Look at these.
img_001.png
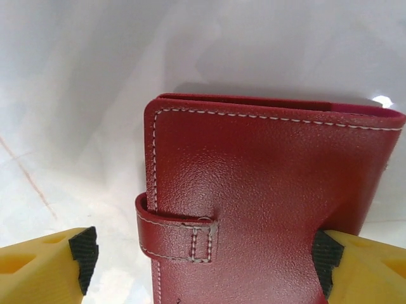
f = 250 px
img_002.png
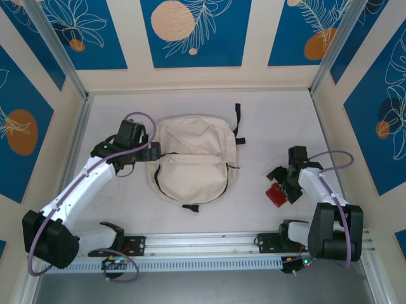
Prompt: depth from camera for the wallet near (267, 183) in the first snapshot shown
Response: 84 mm

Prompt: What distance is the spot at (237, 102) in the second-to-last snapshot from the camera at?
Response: 84 mm

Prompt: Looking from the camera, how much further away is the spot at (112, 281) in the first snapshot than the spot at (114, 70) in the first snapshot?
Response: 49 mm

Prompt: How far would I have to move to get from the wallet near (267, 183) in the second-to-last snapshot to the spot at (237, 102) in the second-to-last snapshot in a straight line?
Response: 29 mm

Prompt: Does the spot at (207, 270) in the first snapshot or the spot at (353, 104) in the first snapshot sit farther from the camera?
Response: the spot at (207, 270) in the first snapshot

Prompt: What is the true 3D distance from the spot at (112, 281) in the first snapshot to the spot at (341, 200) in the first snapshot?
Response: 125 mm

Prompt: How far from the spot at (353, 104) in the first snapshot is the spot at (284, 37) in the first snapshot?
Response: 32 mm

